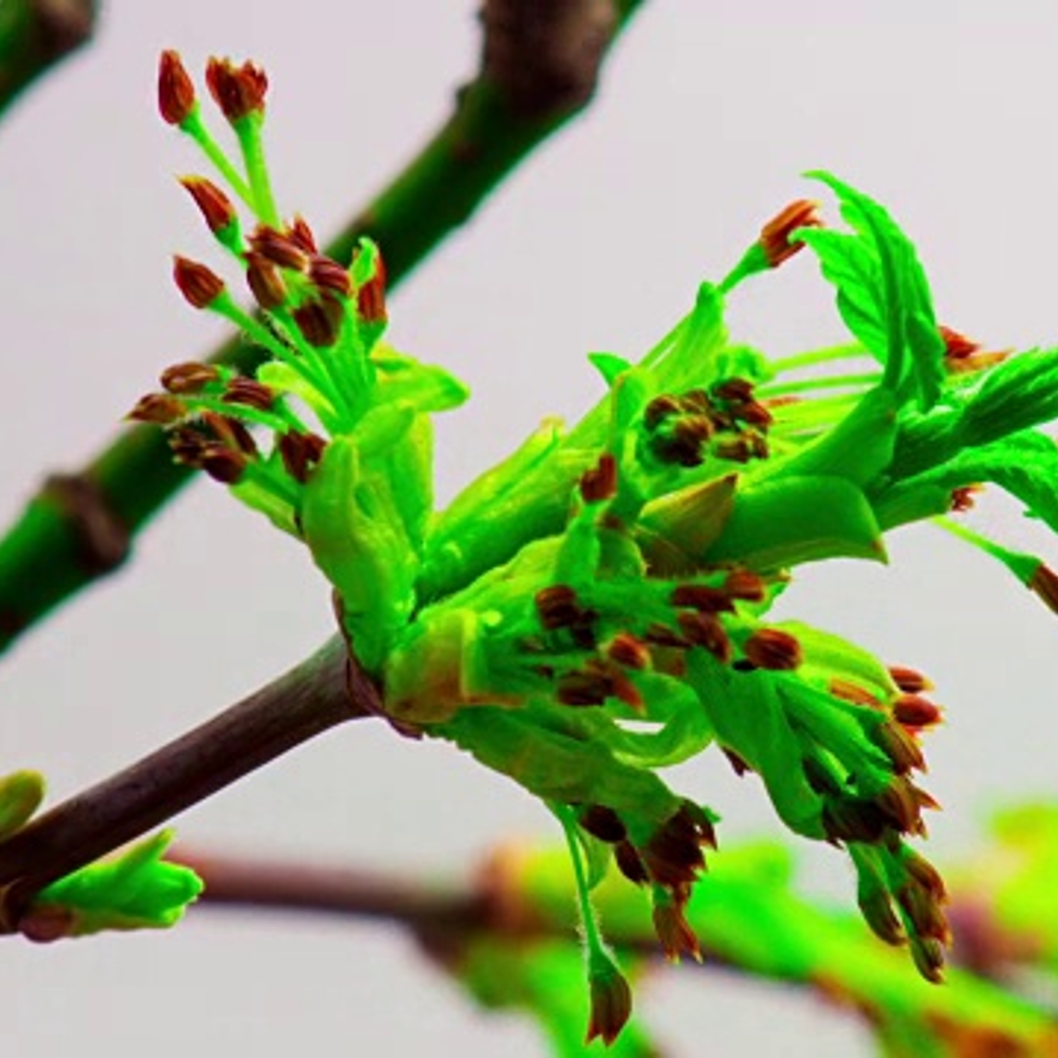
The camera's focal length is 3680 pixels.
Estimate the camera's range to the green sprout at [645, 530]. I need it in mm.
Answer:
148 millimeters
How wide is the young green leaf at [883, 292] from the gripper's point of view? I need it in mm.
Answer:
4 millimeters
